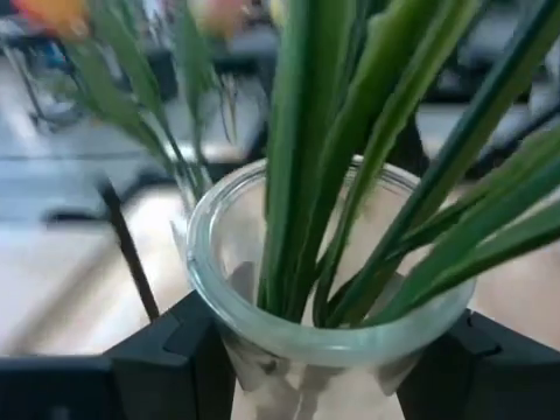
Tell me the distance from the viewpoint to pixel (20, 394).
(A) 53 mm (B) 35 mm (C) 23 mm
B
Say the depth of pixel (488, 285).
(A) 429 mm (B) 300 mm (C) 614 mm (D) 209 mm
A
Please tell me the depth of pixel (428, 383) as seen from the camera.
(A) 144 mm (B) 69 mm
B
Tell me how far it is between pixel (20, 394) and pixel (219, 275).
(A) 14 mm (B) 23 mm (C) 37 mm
C
